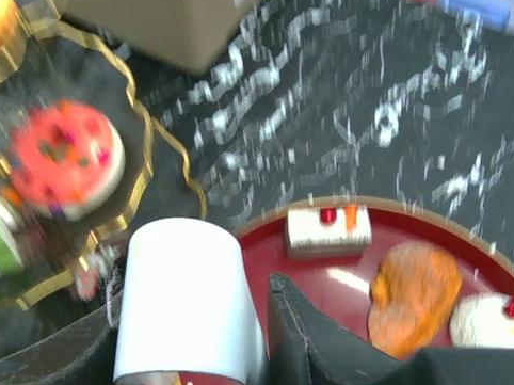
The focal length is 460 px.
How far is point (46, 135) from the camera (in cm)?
27.1
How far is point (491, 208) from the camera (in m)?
0.40
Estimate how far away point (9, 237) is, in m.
0.25
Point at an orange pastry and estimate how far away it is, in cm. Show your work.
Location: (416, 285)
Opposite edges: (372, 282), (448, 317)
Apparent span = √((448 - 372)² + (317 - 282)²) = 84 px
True span ≈ 6.0 cm
Depth = focal length × true span / apparent span = 460 × 6.0 / 84 = 32.9 cm
